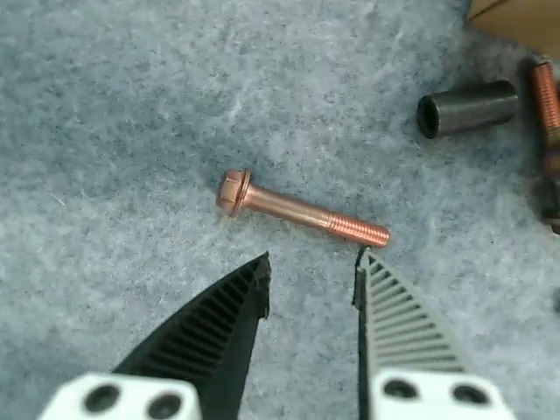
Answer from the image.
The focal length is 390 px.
* **true distance the grey carpet at (105, 105) to the spot at (114, 41) (cm):** 2.5
* **estimated 3D distance, the spot at (281, 305) to the bolt at (297, 206) (cm):** 4.6
* **d(the loose sleeve at (469, 107), the spot at (448, 303)) (cm):** 8.8
* **Euclidean the spot at (328, 60)–the spot at (109, 32) (cm):** 8.8
